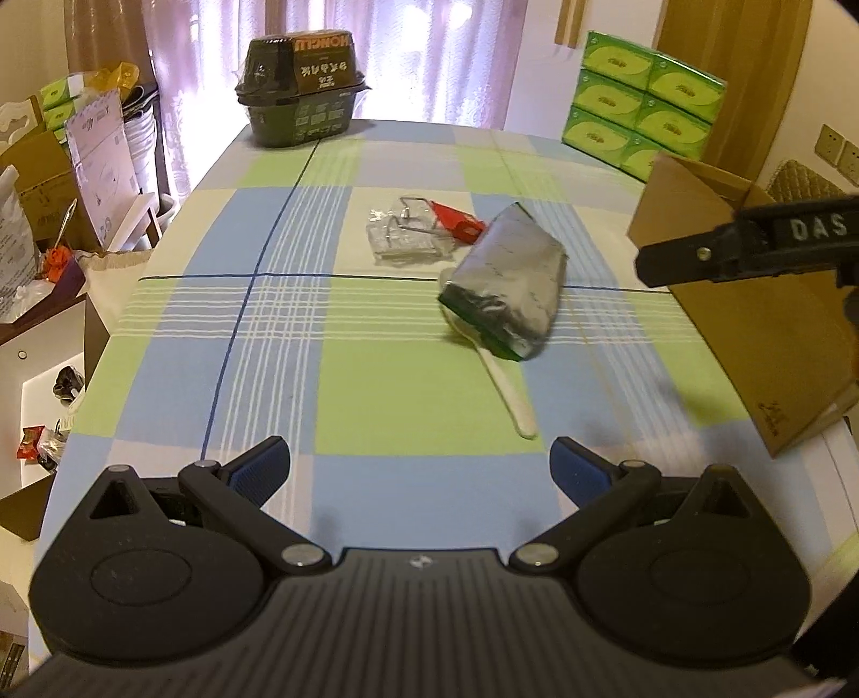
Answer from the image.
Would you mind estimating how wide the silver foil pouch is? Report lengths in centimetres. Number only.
8.1
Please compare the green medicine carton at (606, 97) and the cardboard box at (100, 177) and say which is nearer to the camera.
green medicine carton
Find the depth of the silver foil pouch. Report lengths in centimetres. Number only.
28.3
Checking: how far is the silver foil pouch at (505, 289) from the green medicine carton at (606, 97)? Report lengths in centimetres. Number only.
56.2
